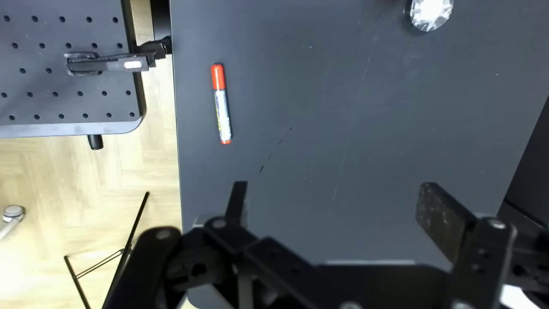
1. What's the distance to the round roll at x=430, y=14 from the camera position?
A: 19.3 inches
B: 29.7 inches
A
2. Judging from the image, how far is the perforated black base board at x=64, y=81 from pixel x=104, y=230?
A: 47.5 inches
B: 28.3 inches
A
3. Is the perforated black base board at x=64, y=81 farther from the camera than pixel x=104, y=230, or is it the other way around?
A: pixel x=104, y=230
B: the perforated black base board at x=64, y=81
A
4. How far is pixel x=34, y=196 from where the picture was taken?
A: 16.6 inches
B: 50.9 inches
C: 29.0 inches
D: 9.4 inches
B
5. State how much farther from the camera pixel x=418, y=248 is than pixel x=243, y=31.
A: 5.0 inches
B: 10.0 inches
B
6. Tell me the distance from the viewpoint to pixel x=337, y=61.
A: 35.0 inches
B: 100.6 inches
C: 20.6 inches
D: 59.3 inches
C
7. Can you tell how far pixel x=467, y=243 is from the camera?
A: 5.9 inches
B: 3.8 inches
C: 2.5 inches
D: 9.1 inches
B
